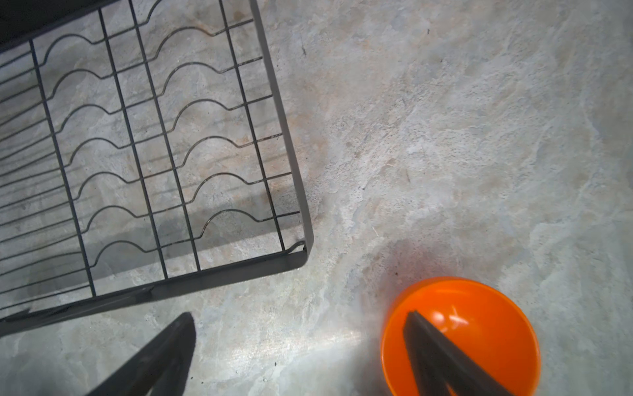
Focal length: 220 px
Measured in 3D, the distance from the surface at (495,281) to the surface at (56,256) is 493 mm.
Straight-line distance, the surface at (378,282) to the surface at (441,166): 127 mm.
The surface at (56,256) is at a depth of 272 mm.
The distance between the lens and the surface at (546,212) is 209 mm.
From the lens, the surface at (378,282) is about 229 mm away.
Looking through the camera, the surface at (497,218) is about 214 mm away.
